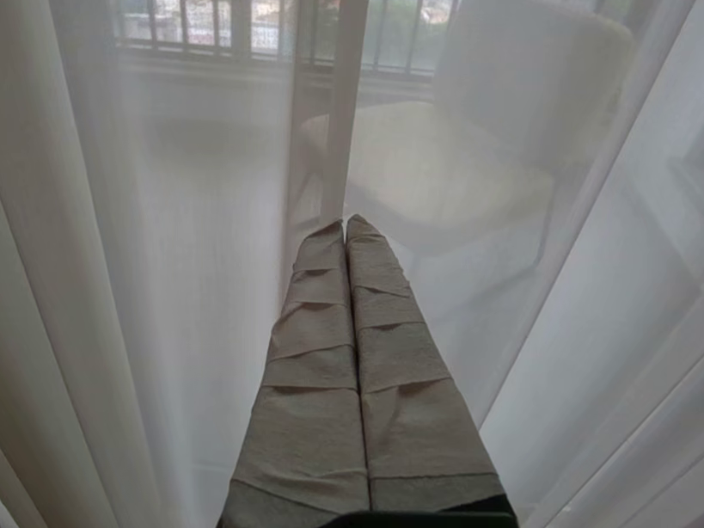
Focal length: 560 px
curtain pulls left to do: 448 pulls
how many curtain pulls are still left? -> 448 pulls
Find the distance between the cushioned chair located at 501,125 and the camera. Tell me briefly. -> I'd say 0.36 m.
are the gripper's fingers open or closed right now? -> they're closed, or very nearly, with just a thin gap between them.
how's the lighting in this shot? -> soft, dim daylight
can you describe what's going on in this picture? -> a gripper with two fingers wrapped in greyish tape is pointing at sheer white curtains. through the fabric you can faintly see a pale chair, and there's a window with a barred railing towards the top.
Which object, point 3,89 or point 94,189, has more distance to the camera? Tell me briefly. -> Point 94,189 lies farther out.
